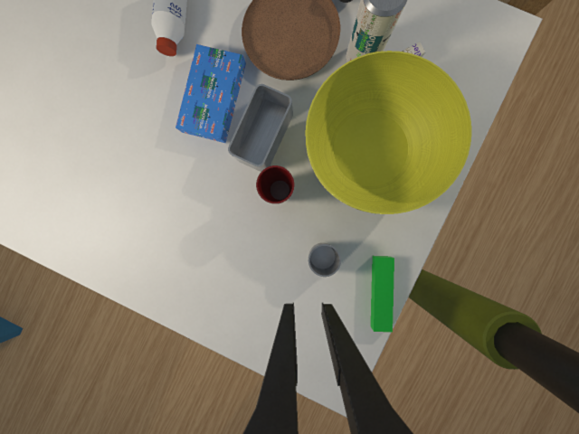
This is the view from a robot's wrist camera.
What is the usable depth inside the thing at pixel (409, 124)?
~89 mm
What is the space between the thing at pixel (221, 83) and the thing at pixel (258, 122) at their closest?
~25 mm
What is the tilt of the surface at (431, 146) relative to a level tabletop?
~52°
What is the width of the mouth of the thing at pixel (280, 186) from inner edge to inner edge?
~48 mm
